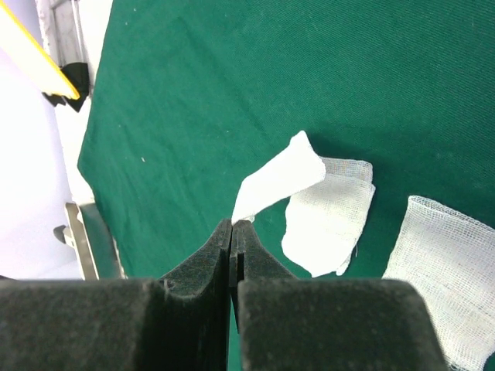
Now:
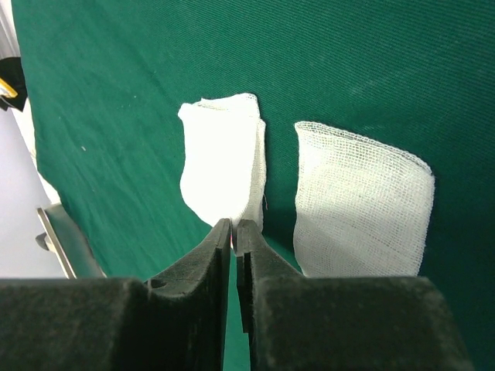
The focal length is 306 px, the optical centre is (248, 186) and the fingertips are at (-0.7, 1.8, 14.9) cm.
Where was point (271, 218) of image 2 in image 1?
[358, 264]
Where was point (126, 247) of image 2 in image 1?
[164, 257]
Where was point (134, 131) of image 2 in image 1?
[216, 159]
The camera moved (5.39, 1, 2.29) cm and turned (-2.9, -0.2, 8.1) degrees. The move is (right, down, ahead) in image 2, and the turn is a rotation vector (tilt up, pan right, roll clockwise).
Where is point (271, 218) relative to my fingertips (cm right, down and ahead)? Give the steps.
Match in image 1: (358, 264)
Lens distortion: small
Corrected for the turn = (358, 264) rotated by (2.9, 0.2, -8.1) degrees = (367, 232)
Disparity in x = 367 − 271 = 96 px
Pixels from centre = 367 − 248 = 119 px
Depth = (focal length × move right − pixels from centre × move ahead) ÷ disparity = (306 × 5.39 − 119 × 2.29) ÷ 96 = (1649.34 − 272.51) ÷ 96 = 1376.83 ÷ 96 = 14.3 cm
Right of the camera = (x − centre x) × depth ÷ focal length = (271 − 248) × 14.3 ÷ 306 = 1.1 cm
Down from the camera = (y − centre y) × depth ÷ focal length = (218 − 186) × 14.3 ÷ 306 = 1.5 cm
From the fingertips = (right, down, depth) − fingertips = (1.1, 1.5, 14.3) − (-0.7, 1.8, 14.9) = (1.8, -0.3, -0.6) cm
Would closing now pinch that exact spot? yes
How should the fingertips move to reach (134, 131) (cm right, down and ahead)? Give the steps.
Match in image 1: (216, 159)
Lens distortion: small
Corrected for the turn = (216, 159) rotated by (2.9, 0.2, -8.1) degrees = (212, 148)
Disparity in x = 212 − 134 = 78 px
Pixels from centre = 212 − 248 = -36 px
Depth = (focal length × move right − pixels from centre × move ahead) ÷ disparity = (306 × 5.39 − (-36) × 2.29) ÷ 78 = (1649.34 − (-82.44)) ÷ 78 = 1731.78 ÷ 78 = 22.2 cm
Right of the camera ≈ -8.4 cm
Down from the camera ≈ -4.1 cm
From the fingertips = (right, down, depth) − fingertips = (-8.4, -4.1, 22.2) − (-0.7, 1.8, 14.9) = (-7.7, -5.9, 7.3) cm
Would closing now pinch that exact spot? no
